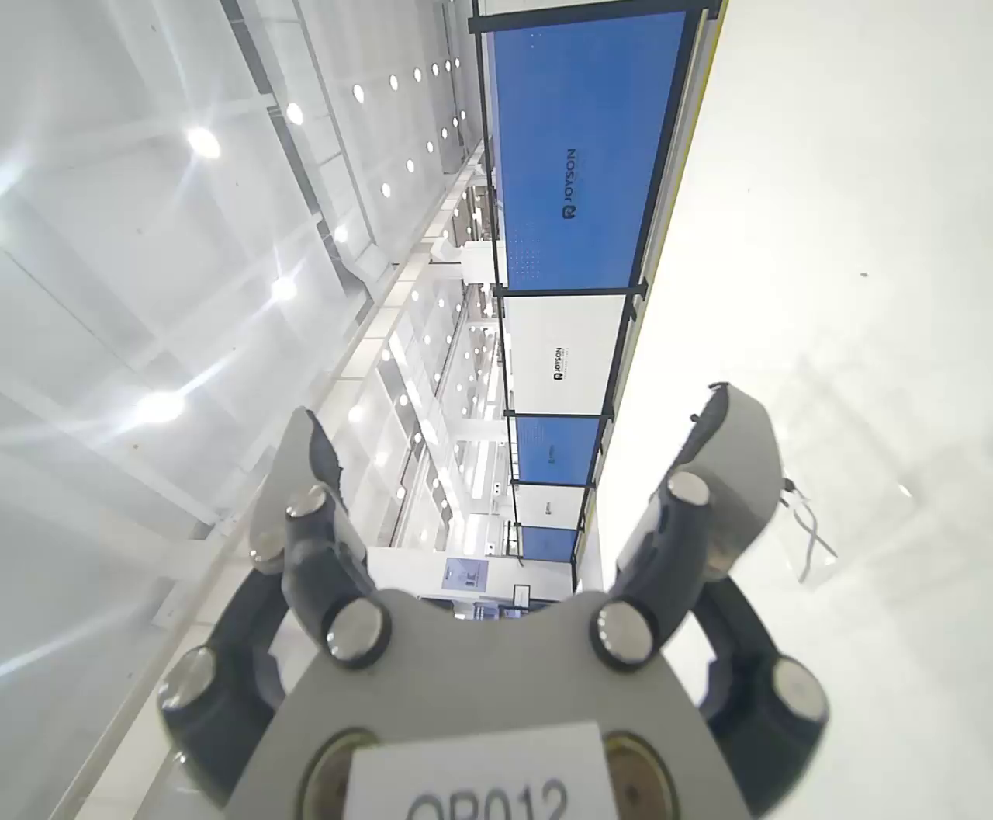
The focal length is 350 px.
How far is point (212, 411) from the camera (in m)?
3.13
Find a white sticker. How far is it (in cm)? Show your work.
Pixel: (474, 777)
Opposite edges: (349, 770), (608, 770)
Span in the image = 608 - 349 = 259 px
Physical span ≈ 3.3 cm
Distance from the camera = focal length × physical span / span in the image = 350 × 3.3 / 259 = 4.5 cm
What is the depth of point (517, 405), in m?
3.34
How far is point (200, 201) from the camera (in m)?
2.80
